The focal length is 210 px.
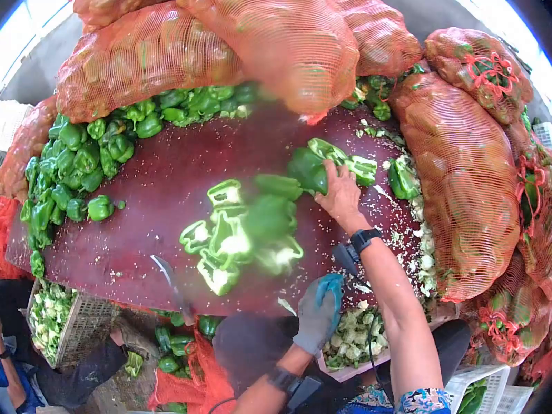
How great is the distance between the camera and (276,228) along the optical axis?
0.435m

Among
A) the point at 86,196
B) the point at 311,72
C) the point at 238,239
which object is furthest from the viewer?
the point at 86,196

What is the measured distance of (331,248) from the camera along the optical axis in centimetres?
48.1

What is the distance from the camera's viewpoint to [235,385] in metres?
0.291

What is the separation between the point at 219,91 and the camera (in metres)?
0.587

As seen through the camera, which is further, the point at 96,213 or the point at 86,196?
the point at 86,196

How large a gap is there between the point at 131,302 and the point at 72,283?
273 mm

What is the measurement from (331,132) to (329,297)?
0.506 m

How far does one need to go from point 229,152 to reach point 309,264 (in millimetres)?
384

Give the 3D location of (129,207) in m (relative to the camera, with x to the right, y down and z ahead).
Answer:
(-0.437, -0.005, 0.528)

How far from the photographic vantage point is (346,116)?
67.5 centimetres

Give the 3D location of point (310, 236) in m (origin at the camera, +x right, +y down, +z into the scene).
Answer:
(0.082, 0.069, 0.499)

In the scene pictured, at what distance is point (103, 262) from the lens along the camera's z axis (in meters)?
0.450

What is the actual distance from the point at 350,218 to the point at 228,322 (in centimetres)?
31.6

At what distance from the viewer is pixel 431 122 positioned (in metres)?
0.420

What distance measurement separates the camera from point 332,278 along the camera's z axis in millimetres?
361

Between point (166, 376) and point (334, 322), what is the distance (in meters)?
0.703

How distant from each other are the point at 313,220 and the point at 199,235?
275mm

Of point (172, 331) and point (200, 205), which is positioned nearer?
point (200, 205)

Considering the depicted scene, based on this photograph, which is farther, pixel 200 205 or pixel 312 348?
pixel 200 205

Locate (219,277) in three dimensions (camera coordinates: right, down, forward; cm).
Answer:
(-11.8, 14.9, 42.1)

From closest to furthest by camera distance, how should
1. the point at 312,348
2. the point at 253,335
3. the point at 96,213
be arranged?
the point at 312,348 < the point at 253,335 < the point at 96,213

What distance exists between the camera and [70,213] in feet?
1.564
